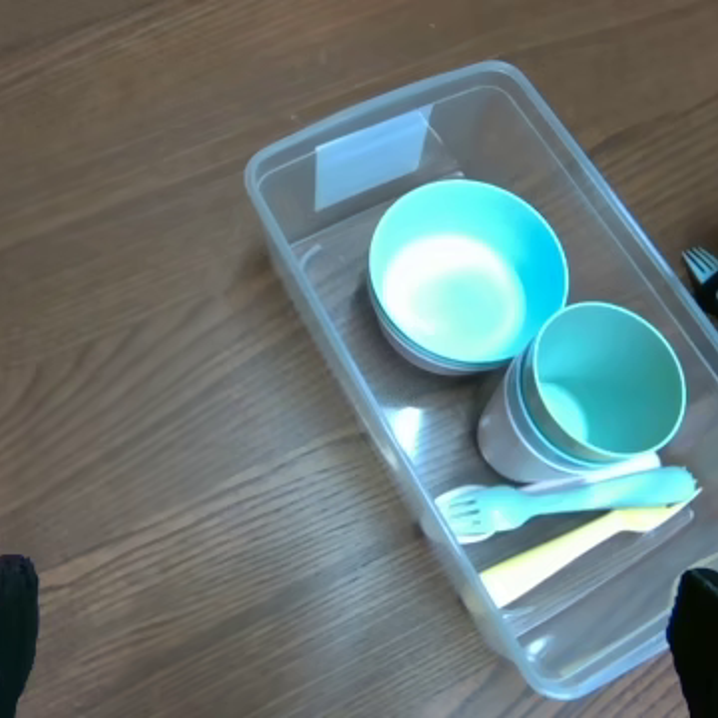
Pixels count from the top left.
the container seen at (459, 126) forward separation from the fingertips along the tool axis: 38 cm
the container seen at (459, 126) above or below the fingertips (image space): Above
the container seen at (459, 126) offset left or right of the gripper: Right by 7 cm
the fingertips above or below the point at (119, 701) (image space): Above
